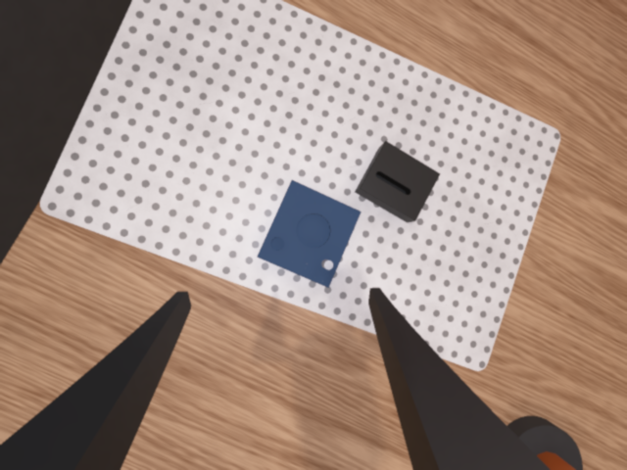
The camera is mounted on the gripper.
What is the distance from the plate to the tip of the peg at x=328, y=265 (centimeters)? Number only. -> 1.8
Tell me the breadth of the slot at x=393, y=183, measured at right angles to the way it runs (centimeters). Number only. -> 0.7
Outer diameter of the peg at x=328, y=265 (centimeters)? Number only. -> 0.9
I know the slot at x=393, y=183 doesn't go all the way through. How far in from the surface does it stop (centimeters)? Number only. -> 1.2
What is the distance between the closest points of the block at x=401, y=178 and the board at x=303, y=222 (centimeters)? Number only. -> 1.6
